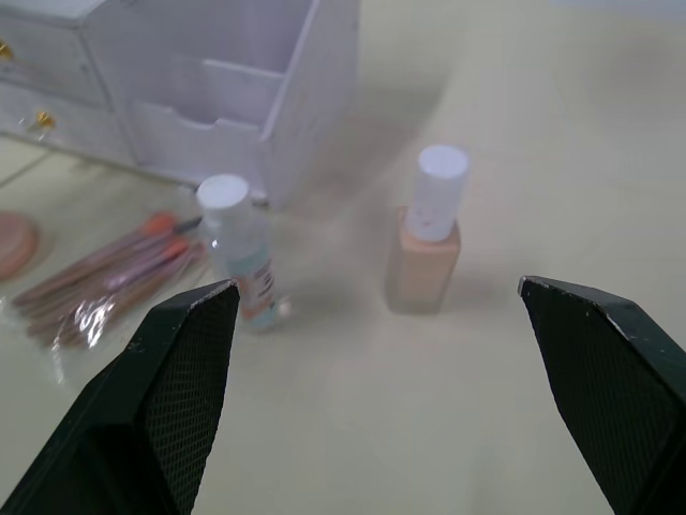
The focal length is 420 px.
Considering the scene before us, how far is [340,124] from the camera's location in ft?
1.267

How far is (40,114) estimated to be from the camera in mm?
324

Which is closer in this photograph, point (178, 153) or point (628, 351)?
point (628, 351)

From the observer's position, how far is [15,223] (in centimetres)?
29.3

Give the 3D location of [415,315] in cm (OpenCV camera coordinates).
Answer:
(4.4, 3.8, 26.1)

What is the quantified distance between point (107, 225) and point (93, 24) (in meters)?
0.130

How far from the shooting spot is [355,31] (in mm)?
363

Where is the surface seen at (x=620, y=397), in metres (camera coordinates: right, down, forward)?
(0.044, 0.023, 0.066)

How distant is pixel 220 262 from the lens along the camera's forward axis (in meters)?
0.202

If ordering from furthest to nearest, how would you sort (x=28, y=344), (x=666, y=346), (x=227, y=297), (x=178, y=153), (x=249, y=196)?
(x=178, y=153), (x=28, y=344), (x=249, y=196), (x=227, y=297), (x=666, y=346)

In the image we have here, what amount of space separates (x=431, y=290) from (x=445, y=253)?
0.119 ft

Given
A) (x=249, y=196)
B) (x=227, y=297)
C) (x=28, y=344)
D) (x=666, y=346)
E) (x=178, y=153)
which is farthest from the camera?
(x=178, y=153)

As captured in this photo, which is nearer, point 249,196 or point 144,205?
point 249,196

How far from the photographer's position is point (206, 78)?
0.317m

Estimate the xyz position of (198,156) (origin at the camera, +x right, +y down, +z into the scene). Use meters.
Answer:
(-0.105, -0.070, 0.304)

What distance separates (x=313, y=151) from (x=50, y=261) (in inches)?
8.10

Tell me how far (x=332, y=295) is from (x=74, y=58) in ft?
0.730

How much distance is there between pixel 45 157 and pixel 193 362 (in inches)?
14.45

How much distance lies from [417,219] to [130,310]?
7.20 inches

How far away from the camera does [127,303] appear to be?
0.261 m

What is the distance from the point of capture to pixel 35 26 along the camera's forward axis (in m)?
0.257

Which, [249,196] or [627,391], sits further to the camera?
[249,196]

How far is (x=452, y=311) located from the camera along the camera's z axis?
262mm
